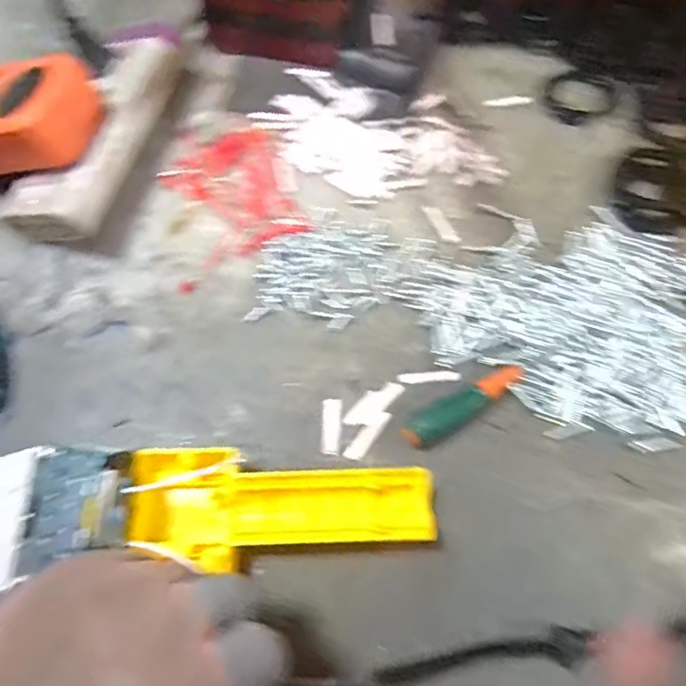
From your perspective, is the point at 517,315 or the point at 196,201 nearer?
the point at 517,315

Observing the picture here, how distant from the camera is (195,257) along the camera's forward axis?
1.106ft

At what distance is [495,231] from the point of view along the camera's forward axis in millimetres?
343

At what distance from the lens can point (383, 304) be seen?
322mm

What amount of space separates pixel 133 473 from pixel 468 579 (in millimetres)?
178

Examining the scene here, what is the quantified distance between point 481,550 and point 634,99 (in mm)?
345

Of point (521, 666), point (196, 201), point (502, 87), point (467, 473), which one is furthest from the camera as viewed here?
point (502, 87)

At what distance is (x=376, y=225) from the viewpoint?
34.7 cm

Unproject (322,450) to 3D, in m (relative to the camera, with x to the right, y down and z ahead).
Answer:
(-0.012, 0.060, 0.289)

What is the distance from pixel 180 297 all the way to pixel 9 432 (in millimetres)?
121

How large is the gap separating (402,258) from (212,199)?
136 mm

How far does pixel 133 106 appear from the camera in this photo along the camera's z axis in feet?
1.124

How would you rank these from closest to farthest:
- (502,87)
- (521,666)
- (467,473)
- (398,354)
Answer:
(521,666) → (467,473) → (398,354) → (502,87)

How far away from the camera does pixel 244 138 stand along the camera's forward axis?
373 mm

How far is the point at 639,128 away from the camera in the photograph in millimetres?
372

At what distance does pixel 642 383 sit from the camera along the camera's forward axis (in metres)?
0.301

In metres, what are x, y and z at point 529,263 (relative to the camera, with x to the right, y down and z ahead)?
(0.120, -0.051, 0.332)

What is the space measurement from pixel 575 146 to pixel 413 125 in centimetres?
11.6

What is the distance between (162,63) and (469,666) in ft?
1.340

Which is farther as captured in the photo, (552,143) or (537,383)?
(552,143)

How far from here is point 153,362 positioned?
310 mm

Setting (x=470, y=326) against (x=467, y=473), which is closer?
(x=467, y=473)

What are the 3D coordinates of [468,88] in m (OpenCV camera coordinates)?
(0.095, -0.193, 0.392)
